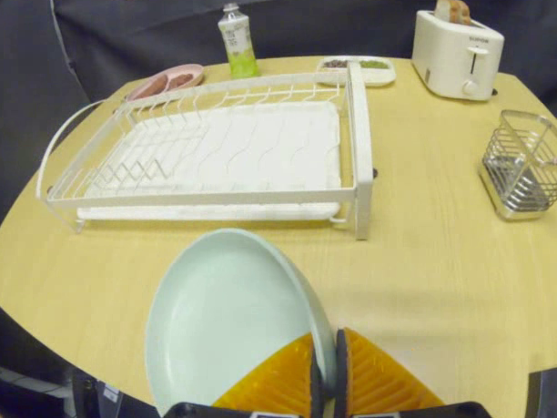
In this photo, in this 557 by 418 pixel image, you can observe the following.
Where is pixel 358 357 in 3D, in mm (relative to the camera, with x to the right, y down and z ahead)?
(32, 75, 111)

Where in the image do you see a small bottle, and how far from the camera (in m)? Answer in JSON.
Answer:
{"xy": [237, 40], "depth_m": 0.485}

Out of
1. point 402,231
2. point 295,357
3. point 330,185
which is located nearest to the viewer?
point 295,357

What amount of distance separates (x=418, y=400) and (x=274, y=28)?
88.1 cm

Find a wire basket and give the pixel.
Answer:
(520, 166)

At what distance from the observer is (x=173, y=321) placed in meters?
0.219

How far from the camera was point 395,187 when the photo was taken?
1.085ft

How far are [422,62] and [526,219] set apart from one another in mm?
411

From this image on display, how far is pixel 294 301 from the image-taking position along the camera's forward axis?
0.571 feet

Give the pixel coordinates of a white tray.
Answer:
[359, 70]

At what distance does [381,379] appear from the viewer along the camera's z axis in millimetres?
89

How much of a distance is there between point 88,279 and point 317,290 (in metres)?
0.283

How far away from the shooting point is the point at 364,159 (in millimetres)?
216

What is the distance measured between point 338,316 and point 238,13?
60.8 cm

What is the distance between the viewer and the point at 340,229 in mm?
295

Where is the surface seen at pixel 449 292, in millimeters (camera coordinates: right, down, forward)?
(150, 87, 220)

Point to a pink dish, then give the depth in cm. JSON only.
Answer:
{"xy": [167, 80], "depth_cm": 67.9}

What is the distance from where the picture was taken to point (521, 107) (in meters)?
0.413

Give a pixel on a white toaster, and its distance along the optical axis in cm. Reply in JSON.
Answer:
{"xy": [457, 53], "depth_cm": 34.5}

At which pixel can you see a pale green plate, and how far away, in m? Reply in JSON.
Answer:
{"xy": [225, 318], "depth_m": 0.204}

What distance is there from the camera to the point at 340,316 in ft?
0.731

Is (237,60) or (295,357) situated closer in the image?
(295,357)
